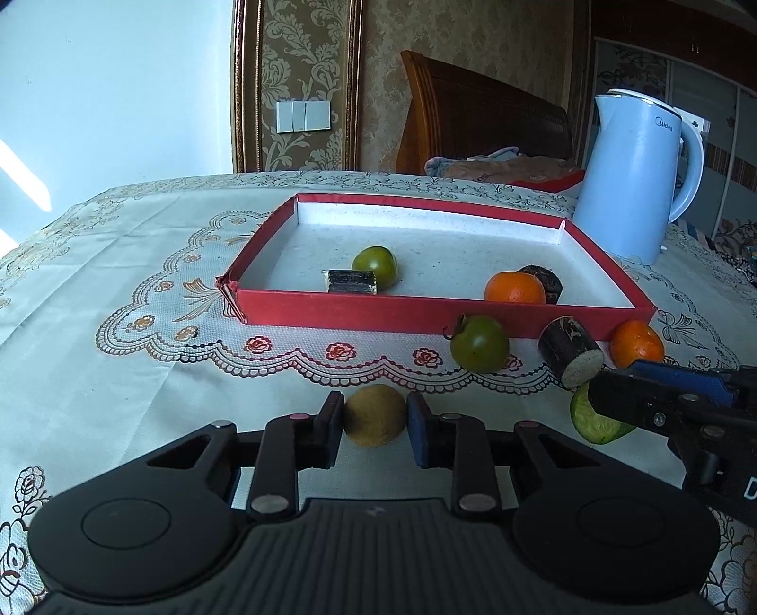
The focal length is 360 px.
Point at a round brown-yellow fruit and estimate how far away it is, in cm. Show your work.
Location: (373, 426)
Edges: (375, 383), (375, 447)
Apparent span = 447 - 383 = 64 px
Physical span ≈ 2.6 cm
Depth = focal length · physical span / apparent span = 360 · 2.6 / 64 = 14.6 cm
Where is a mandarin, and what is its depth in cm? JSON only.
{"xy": [636, 342], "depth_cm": 19.3}
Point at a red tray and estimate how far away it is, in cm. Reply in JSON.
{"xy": [426, 314], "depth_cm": 21.6}
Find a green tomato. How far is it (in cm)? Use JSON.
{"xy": [478, 344], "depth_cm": 18.9}
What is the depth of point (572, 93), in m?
2.05
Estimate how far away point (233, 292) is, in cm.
20.5
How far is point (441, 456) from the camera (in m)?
0.10
